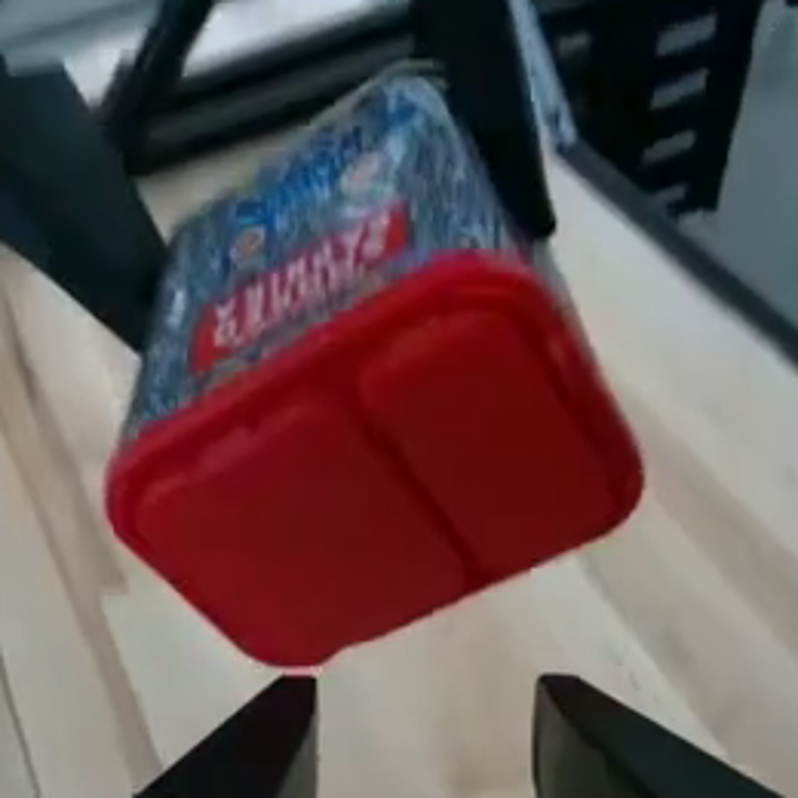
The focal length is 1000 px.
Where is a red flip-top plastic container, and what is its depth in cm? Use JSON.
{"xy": [379, 449], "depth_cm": 12.3}
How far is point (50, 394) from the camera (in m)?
0.49
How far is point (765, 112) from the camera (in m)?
1.99
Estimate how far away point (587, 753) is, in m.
0.09
